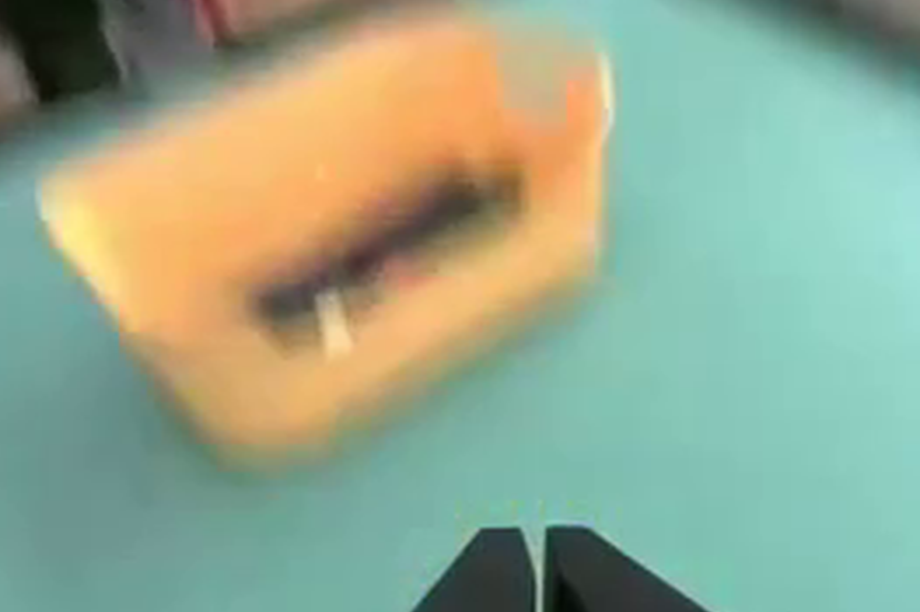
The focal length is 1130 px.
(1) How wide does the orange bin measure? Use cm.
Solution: Around 18.5 cm.
